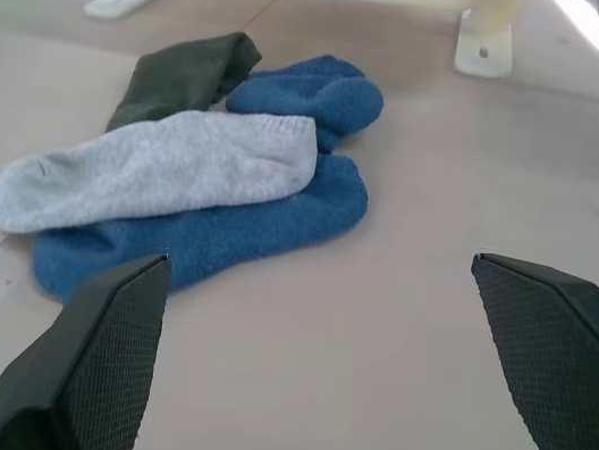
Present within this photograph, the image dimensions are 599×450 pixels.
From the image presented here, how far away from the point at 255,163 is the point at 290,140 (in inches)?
0.94

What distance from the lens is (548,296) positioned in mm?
77

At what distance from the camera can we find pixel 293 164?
0.24 metres

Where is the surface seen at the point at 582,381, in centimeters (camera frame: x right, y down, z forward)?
(4.2, 2.3, 6.8)

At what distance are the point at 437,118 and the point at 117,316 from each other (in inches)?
11.11

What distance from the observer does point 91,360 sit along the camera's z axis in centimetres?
6.2

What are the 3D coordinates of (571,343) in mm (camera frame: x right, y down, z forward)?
(42, 18, 70)

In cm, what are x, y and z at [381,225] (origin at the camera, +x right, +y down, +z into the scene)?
(4.2, 0.0, 23.3)

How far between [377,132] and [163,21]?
0.864ft

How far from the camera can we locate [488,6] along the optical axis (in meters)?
0.39

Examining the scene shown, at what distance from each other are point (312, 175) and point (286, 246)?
44mm

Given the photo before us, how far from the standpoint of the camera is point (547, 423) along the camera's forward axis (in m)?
0.08

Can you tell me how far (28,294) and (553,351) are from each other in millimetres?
207

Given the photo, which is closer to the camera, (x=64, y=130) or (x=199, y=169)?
(x=199, y=169)

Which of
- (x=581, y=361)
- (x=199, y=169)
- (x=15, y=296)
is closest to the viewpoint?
(x=581, y=361)

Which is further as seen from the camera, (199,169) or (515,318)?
(199,169)

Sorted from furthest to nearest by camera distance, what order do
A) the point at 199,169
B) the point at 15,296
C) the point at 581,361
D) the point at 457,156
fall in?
the point at 457,156, the point at 199,169, the point at 15,296, the point at 581,361

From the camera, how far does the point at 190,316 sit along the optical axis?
19.1 cm

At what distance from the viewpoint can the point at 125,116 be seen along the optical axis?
0.28 m

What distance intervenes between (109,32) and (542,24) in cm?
40.5

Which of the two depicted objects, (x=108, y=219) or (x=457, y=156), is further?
(x=457, y=156)

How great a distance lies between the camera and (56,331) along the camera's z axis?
0.212ft

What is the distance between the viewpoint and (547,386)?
0.08m
